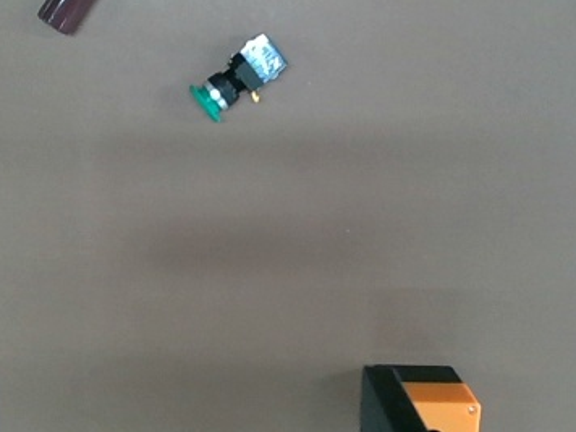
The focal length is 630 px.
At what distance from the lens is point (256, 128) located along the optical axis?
0.537 m

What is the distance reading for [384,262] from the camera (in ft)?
1.904

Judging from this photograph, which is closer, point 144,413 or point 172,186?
point 172,186

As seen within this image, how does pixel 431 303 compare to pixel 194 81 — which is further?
pixel 431 303

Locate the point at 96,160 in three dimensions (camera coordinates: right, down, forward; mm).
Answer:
(-167, -48, 531)

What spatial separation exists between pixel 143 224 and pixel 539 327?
37.4cm

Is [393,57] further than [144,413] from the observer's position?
No

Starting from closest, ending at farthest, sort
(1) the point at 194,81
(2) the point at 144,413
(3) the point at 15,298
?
(1) the point at 194,81 → (3) the point at 15,298 → (2) the point at 144,413

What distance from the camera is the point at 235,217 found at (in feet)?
1.826

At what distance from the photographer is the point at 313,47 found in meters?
0.522

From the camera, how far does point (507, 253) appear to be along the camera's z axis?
1.930 ft

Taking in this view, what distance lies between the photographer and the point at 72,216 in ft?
1.780

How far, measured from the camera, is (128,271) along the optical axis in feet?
1.840

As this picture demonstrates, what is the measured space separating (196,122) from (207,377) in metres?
0.239

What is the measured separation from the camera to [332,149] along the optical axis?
21.58 inches

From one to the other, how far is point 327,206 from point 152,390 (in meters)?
0.238

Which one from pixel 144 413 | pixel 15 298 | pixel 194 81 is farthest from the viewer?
pixel 144 413

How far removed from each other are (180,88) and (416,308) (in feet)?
0.956

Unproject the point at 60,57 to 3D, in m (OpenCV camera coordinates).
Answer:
(-0.192, -0.134, 0.504)

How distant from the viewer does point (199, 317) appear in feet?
1.900

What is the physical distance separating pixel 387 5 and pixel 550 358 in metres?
0.359

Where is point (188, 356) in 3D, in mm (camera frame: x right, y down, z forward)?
(-93, 129, 588)

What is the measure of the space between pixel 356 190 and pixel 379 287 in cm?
9.3
